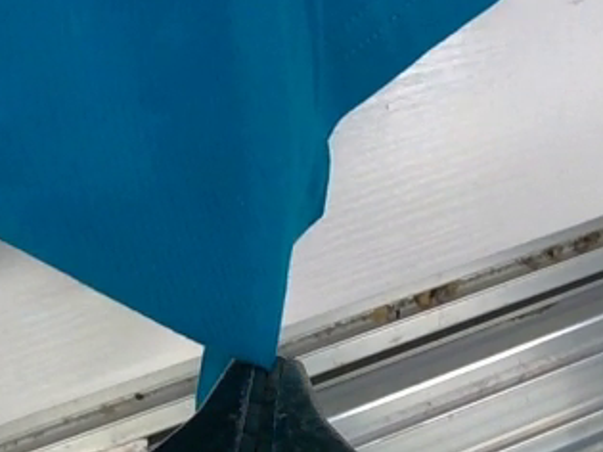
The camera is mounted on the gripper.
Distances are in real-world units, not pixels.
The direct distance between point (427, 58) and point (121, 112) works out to 8.9 cm.
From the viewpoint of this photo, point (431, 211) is 24.0 cm away.
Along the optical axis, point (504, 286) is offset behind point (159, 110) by 7.8 cm.
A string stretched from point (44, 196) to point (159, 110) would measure 3.6 cm.
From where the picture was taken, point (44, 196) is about 18.7 cm away.
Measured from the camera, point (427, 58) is 22.0 cm away.
